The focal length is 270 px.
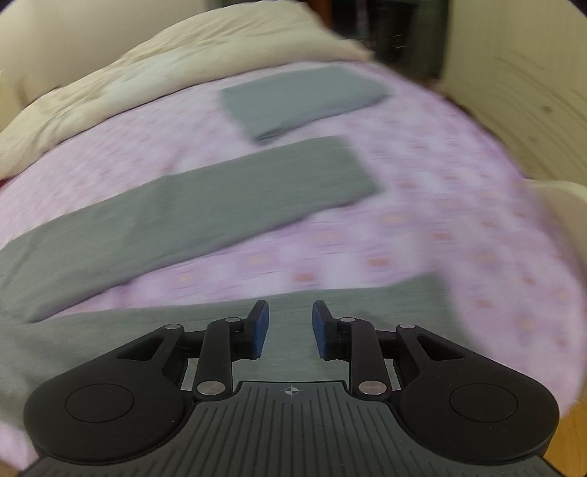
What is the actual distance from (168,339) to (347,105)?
482 millimetres

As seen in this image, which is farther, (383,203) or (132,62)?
(132,62)

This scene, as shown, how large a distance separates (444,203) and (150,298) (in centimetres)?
34.8

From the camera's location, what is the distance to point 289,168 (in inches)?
13.49

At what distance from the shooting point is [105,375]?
53 millimetres

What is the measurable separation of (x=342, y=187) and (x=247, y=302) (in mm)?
173

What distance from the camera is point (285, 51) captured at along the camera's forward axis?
24.37 inches

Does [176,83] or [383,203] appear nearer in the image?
[383,203]

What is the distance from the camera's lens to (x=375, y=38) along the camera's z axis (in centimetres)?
167.2

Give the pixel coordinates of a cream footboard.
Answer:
[521,110]

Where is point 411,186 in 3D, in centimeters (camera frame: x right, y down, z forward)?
(15.2, -7.6, 30.7)

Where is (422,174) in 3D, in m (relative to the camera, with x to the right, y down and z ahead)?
(0.177, -0.096, 0.320)

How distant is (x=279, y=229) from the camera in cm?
29.0

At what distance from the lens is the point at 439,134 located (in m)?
0.38

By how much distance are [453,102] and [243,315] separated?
2.06 metres

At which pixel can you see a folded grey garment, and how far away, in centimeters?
(301, 99), 44.7 centimeters

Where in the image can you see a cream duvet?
[147, 84]

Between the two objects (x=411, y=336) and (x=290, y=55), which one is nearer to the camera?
(x=411, y=336)

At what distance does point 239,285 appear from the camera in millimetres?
252

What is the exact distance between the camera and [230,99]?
479 millimetres
